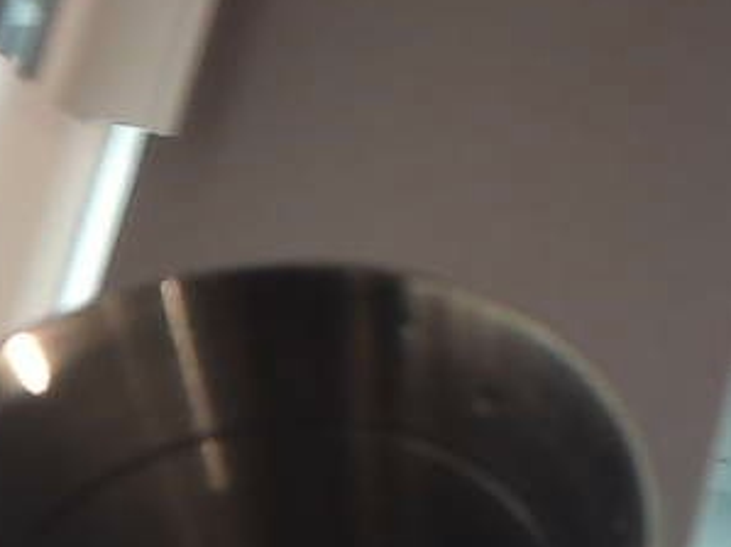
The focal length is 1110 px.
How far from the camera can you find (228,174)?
0.556 m

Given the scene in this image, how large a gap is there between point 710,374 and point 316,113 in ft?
0.739

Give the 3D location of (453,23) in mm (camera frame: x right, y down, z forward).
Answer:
(43, -120, 550)

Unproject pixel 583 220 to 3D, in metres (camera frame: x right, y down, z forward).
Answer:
(0.101, -0.024, 0.514)

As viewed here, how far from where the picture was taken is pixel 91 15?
0.561m

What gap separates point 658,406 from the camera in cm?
48.8

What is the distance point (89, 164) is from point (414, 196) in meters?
0.175

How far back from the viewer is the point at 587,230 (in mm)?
513

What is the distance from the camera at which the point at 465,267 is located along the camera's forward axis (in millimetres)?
521

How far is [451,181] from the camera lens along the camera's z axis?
20.95 inches

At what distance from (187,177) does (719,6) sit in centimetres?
26.6

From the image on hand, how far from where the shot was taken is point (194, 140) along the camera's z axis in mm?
565

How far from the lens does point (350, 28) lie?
560mm

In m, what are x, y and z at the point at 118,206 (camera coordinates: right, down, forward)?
(-0.123, -0.033, 0.574)

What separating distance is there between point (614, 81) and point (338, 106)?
132mm

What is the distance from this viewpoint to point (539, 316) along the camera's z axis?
19.99 inches

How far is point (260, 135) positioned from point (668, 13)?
7.97 inches

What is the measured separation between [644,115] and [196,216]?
219mm
